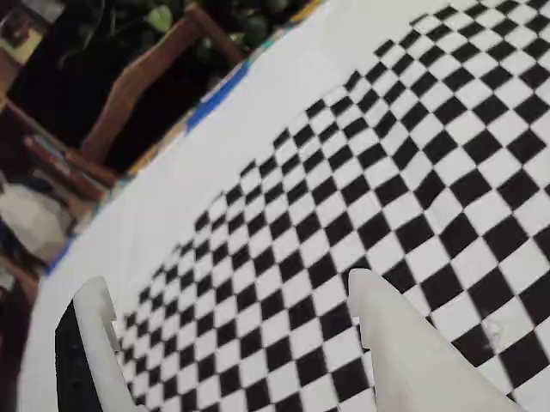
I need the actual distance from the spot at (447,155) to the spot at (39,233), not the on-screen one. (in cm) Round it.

126

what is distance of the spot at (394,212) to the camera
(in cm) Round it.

27

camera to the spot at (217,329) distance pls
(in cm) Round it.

31

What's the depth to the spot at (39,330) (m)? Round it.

0.57

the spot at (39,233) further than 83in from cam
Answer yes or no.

No

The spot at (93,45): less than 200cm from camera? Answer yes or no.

Yes

